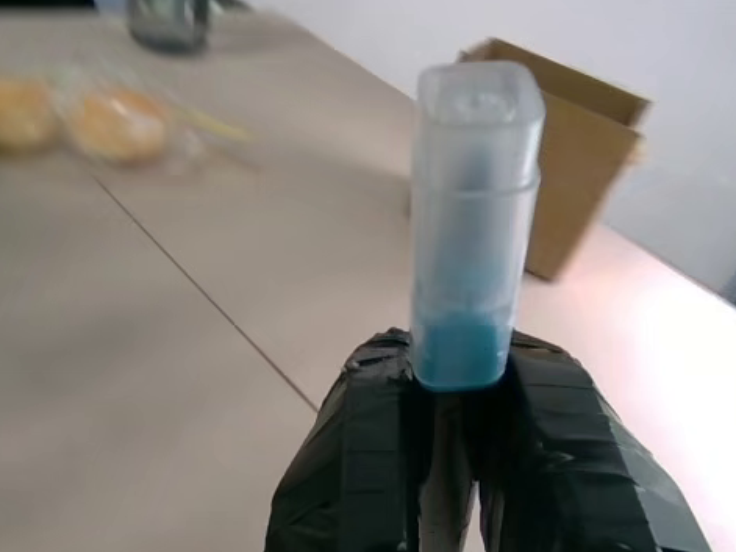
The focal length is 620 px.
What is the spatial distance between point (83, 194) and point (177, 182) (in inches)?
2.62

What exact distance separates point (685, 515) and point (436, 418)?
0.029 m

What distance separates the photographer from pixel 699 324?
1.794 feet

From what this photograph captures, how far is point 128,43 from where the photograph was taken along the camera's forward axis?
0.636 meters

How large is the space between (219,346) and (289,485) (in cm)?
30.2

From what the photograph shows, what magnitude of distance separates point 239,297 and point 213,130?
0.210 metres

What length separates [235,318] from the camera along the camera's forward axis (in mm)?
374

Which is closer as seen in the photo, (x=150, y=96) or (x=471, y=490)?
(x=471, y=490)

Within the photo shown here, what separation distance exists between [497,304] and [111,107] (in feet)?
1.353

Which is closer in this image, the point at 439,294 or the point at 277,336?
the point at 439,294

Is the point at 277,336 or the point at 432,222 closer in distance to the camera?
the point at 432,222

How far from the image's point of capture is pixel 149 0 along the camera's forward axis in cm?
60.8

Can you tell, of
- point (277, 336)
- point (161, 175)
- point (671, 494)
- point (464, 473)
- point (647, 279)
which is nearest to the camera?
point (671, 494)

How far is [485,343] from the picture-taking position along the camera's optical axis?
70 millimetres

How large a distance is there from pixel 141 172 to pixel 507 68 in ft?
1.451

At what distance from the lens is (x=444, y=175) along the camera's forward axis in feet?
0.208

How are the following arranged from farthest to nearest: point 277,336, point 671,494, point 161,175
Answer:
point 161,175 > point 277,336 > point 671,494

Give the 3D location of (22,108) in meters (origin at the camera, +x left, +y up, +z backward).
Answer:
(0.231, 0.112, -0.415)

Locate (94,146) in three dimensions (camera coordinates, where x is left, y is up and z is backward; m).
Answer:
(0.197, 0.093, -0.448)

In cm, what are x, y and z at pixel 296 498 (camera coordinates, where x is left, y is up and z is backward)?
(0.7, -2.3, -6.2)

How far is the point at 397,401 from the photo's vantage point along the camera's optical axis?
0.225 feet

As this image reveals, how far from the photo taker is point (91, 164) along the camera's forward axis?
456 mm

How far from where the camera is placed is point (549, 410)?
6.7cm
